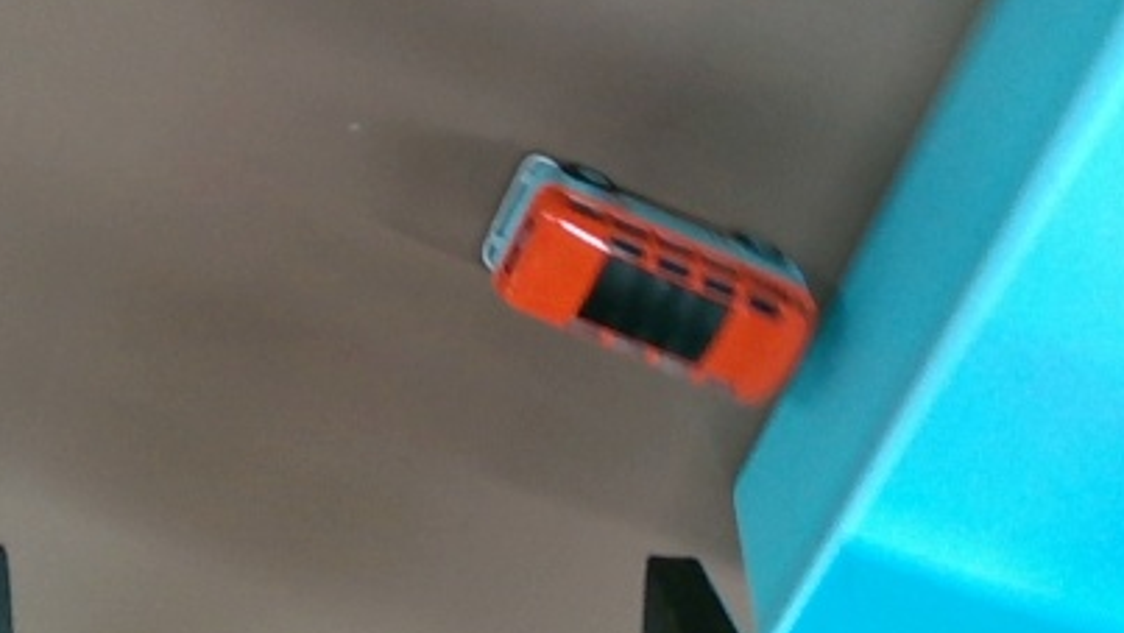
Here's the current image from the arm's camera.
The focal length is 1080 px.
Need to know how long the bus is before moving on.
Options: 4.8 inches | 3.1 inches

4.8 inches

How wide must the gripper open to fit around the bus?
Options: 1.1 inches | 2.0 inches

2.0 inches

How far is the box at column 1072, row 352 to the bus at column 654, row 302?
Options: 4.0 inches | 7.4 inches

7.4 inches

Tell me the distance between the camera and the box.
Options: 27.3 inches | 16.9 inches | 43.9 inches

16.9 inches

